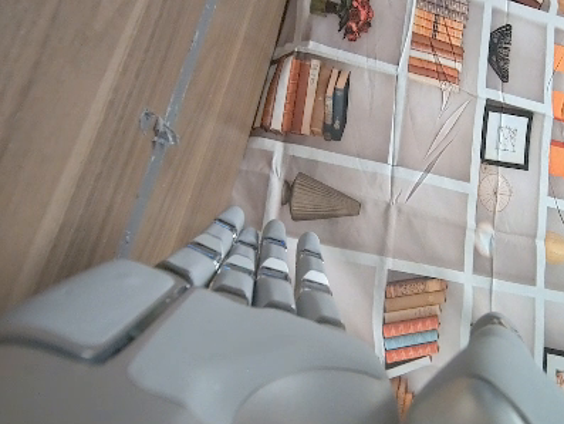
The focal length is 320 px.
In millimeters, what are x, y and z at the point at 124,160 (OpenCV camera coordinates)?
(-104, -31, 233)

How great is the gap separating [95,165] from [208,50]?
0.169 meters

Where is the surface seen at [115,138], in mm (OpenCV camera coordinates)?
(-103, -42, 220)

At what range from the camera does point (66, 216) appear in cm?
19.3

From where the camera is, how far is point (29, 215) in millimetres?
169

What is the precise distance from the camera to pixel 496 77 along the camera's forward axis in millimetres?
566

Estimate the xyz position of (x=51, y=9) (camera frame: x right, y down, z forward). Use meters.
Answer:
(-0.098, -0.081, 0.158)

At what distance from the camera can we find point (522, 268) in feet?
1.670

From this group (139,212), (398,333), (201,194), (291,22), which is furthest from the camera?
(291,22)

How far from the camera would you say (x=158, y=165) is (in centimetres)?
27.9

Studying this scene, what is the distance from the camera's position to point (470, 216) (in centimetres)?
52.5

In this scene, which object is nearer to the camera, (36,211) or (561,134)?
(36,211)

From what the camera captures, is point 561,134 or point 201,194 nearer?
point 201,194

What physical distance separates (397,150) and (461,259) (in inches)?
8.31

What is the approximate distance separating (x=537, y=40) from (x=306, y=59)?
463mm

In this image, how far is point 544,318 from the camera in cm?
49.4

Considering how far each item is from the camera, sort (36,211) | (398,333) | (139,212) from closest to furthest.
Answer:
1. (36,211)
2. (139,212)
3. (398,333)

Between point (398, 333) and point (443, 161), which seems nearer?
point (398, 333)

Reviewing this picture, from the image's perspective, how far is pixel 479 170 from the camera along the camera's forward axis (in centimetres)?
53.9

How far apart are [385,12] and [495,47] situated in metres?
0.222

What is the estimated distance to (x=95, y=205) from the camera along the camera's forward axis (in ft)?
0.704

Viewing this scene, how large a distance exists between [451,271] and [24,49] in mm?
560

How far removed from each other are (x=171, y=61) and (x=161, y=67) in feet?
0.053
